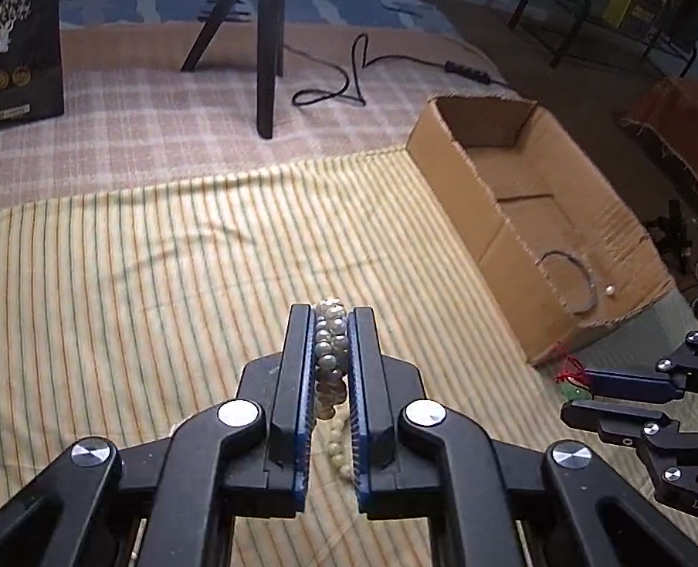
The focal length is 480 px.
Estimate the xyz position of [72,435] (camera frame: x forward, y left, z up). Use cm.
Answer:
(22.4, 15.0, -9.1)

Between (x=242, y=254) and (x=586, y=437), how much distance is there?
298mm

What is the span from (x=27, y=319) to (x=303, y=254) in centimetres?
19.9

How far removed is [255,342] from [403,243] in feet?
0.50

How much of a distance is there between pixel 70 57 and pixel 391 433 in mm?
494

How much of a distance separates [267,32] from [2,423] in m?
0.36

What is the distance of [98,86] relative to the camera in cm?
37.9

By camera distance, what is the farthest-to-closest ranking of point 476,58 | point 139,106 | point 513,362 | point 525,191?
point 476,58, point 525,191, point 139,106, point 513,362

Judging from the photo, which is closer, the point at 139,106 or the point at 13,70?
the point at 13,70

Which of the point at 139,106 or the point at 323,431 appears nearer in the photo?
the point at 323,431

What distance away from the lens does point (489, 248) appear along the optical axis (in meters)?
0.37

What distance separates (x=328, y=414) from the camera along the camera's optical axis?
11.9 cm

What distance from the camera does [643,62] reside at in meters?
2.41

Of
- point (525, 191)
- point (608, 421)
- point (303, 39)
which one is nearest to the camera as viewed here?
point (608, 421)

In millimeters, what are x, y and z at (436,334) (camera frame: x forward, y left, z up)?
(343, -63, -38)

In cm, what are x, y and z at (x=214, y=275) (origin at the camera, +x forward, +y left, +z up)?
(31.2, 9.0, 0.4)

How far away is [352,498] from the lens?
0.26m

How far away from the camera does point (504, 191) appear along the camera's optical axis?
18.14 inches

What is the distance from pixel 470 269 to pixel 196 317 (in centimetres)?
22.4

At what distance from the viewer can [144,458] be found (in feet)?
0.24

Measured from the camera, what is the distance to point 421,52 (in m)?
0.61

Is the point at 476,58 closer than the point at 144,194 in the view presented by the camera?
No

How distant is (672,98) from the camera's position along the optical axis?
1349mm
